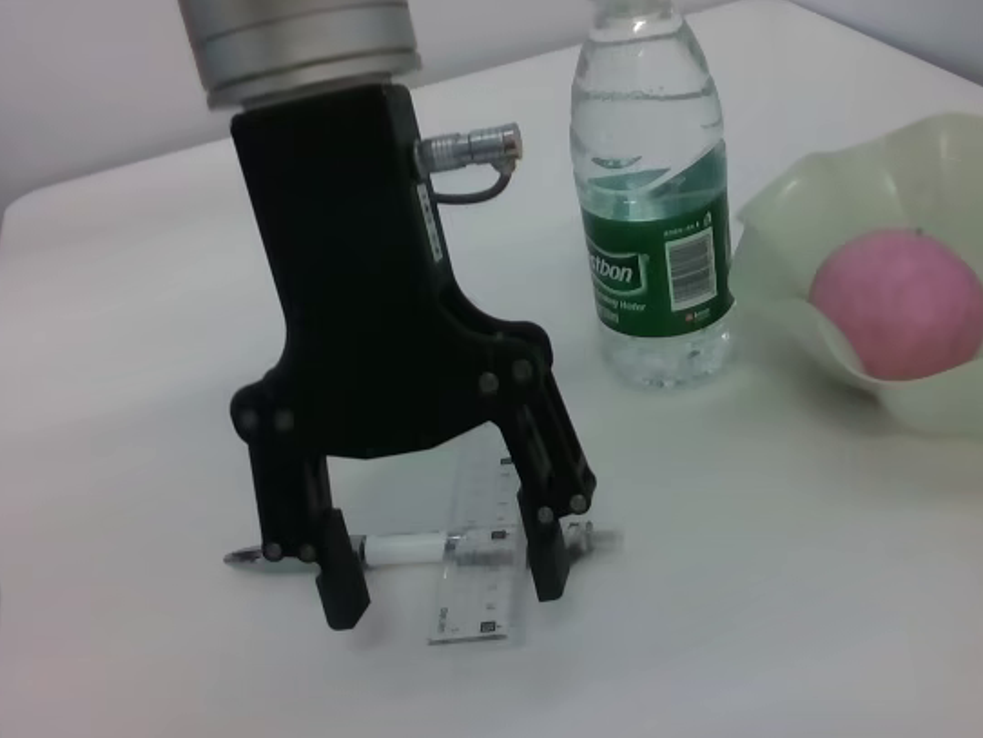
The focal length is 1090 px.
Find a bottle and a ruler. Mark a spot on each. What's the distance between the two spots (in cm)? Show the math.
Bottle: at (653, 198), depth ≈ 41.5 cm
Ruler: at (483, 570), depth ≈ 39.5 cm
Gap across the image ≈ 15.1 cm
Depth gap = 41.5 - 39.5 = 2.0 cm
Total distance = √(gap across the image² + depth gap²) = √(15.1² + 2.0²) = 15.2 cm
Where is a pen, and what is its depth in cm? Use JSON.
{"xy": [405, 546], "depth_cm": 40.2}
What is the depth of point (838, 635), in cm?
34.7
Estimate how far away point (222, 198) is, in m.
0.709
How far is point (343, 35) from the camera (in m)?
0.263
